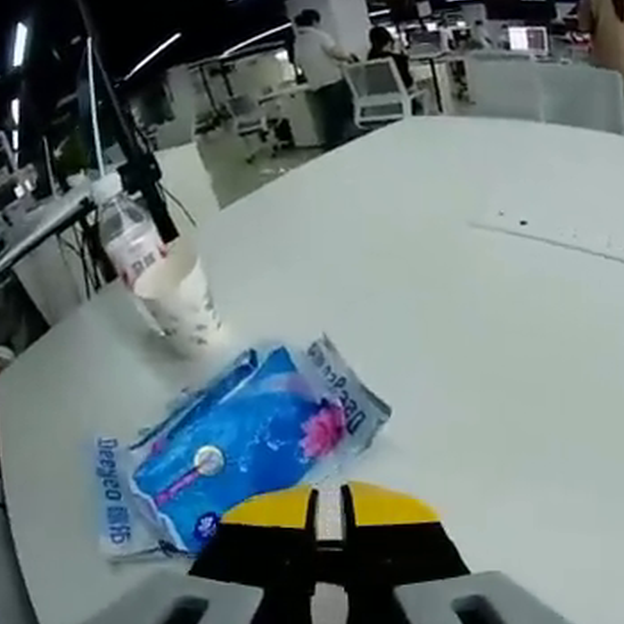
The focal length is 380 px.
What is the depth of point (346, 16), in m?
3.861
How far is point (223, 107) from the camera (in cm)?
456.8
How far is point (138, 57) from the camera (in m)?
3.970
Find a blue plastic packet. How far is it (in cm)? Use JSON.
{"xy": [279, 418], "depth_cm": 23.6}
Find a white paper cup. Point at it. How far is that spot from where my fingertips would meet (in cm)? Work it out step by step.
Where the fingertips would meet: at (349, 471), depth: about 12.8 cm
White paper cup: at (172, 291), depth: about 29.2 cm
Forward = object depth - fingertip depth = 29.2 - 12.8 = 16.4 cm
Right of the fingertips: about -13.0 cm
Down from the fingertips: about -7.7 cm
Straight-line distance = sqrt(forward^2 + right^2 + down^2) = sqrt(16.4^2 + (-13.0)^2 + (-7.7)^2) = 22.3 cm
